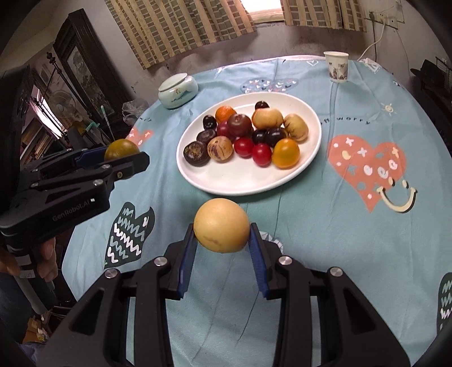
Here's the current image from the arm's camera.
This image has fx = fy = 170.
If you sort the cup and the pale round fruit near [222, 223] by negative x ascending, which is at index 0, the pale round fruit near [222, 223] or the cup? the cup
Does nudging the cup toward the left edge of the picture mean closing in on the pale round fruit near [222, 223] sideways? yes
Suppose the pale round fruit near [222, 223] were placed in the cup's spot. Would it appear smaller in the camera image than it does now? yes
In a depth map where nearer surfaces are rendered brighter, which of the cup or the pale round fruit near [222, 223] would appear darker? the cup
